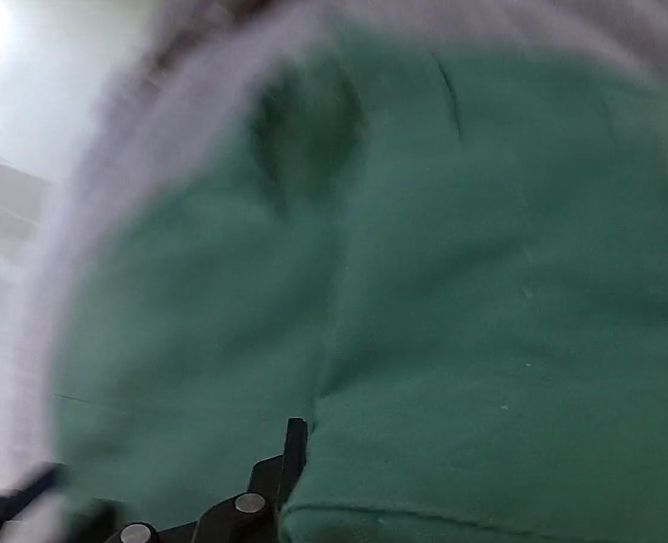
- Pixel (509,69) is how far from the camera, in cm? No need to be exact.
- approx. 15 centimeters
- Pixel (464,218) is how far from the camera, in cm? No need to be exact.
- approx. 13 centimeters
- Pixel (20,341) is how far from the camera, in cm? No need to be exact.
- approx. 47 centimeters
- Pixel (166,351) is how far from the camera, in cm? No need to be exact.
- approx. 21 centimeters
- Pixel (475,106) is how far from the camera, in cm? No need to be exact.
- approx. 15 centimeters
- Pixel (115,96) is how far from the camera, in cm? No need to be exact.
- approx. 60 centimeters
